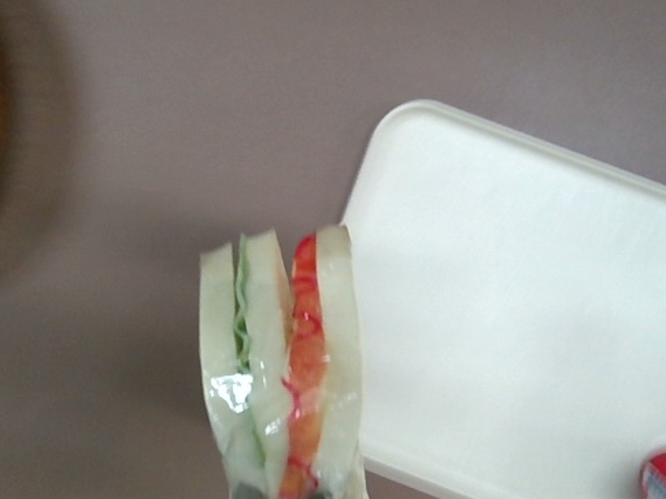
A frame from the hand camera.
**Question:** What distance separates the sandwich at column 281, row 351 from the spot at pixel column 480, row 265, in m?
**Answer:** 0.257 m

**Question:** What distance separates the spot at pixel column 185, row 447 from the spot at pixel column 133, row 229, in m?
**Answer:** 0.181 m

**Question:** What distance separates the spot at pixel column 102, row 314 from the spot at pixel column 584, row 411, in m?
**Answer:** 0.379 m

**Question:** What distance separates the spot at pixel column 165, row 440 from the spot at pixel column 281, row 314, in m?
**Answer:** 0.330 m

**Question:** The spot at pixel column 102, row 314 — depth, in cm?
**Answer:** 42.9 cm

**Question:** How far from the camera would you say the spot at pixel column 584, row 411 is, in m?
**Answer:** 0.378 m

